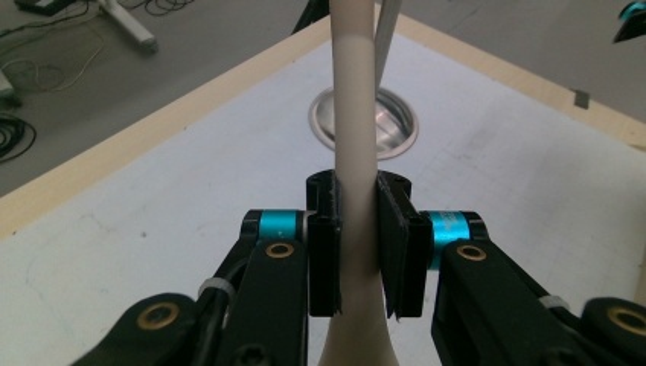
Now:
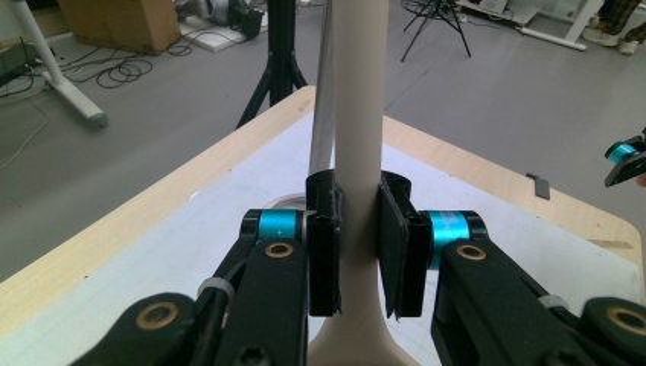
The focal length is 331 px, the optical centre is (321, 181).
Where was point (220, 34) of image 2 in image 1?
out of view
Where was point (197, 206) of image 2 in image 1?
[268, 86]
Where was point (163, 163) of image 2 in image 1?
hidden
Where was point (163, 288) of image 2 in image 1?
[247, 140]
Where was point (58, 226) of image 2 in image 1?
hidden
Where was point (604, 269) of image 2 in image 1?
[629, 162]
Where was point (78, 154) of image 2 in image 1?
[134, 76]
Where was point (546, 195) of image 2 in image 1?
[584, 105]
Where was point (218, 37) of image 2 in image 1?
out of view
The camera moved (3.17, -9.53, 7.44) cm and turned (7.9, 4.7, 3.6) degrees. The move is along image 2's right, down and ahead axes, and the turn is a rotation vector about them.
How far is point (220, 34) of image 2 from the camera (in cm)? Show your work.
In image 1: out of view, so can't triangulate
Depth ≈ 210.3 cm
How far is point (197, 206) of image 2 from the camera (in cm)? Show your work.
In image 1: (268, 86)
Lens distortion: small
Corrected for the turn = (268, 86) rotated by (-7.9, -4.7, -3.6) degrees = (237, 137)
Parallax in y = 137 − 206 = -69 px
Pixels from centre = 137 − 181 = -44 px
Depth = (focal length × move down − pixels from centre × move ahead) ÷ parallax = (331 × (-9.53) − (-44) × 7.44) ÷ (-69) = (-3154.43 − (-327.36)) ÷ (-69) = -2827.07 ÷ (-69) = 41.0 cm
